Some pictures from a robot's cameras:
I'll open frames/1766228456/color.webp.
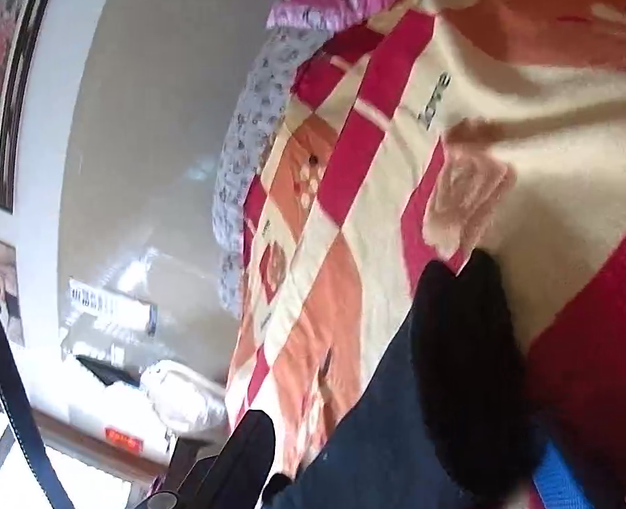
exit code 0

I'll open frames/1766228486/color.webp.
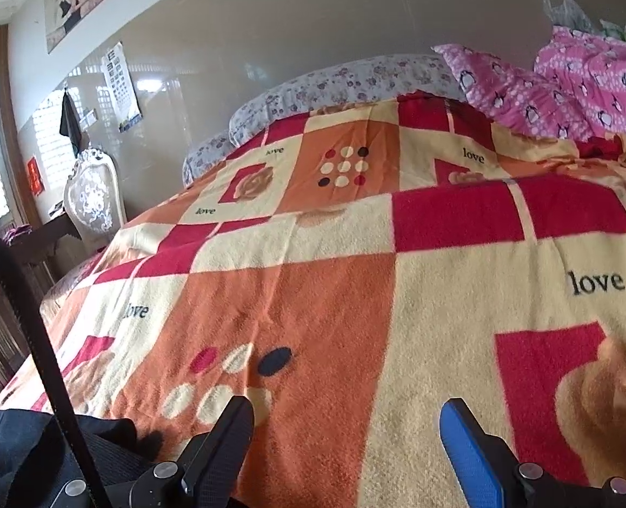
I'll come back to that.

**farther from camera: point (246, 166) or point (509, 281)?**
point (246, 166)

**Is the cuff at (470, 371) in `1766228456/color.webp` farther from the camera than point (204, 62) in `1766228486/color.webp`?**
Nope

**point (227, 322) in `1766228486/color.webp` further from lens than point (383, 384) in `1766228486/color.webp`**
Yep

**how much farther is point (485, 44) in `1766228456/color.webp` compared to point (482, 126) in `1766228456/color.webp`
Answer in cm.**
5.0

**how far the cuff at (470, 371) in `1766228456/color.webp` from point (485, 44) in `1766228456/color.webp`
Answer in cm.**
27.0

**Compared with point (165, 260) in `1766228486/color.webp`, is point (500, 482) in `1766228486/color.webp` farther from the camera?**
Nope

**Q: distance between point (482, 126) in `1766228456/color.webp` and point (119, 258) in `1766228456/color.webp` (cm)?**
189.7

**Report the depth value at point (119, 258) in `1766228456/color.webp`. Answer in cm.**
183.3

